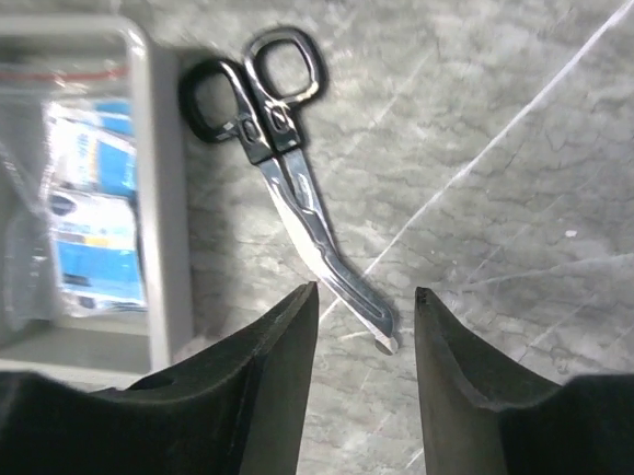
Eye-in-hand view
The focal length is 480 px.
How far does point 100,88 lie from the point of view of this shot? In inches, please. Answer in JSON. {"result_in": 8.4}
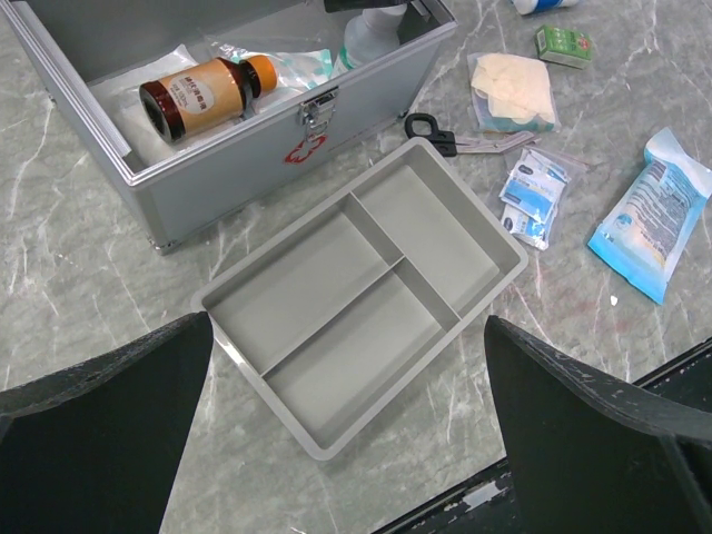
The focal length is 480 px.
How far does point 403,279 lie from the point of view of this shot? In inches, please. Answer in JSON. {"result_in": 15.7}
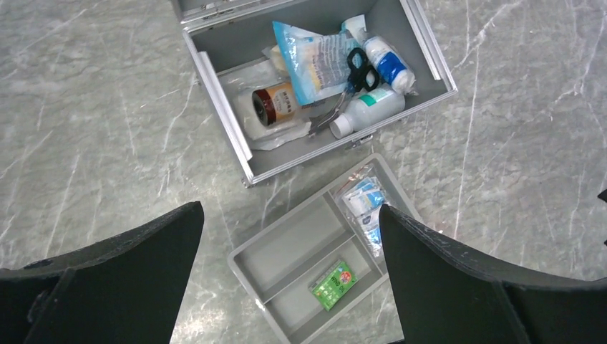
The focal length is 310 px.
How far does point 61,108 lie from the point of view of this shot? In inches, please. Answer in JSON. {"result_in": 14.3}
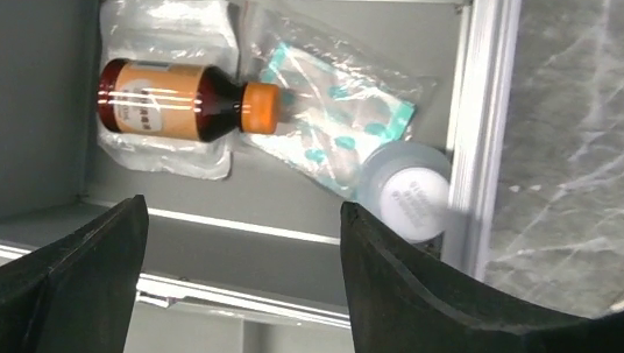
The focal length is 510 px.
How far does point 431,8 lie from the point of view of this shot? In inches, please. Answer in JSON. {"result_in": 11.4}
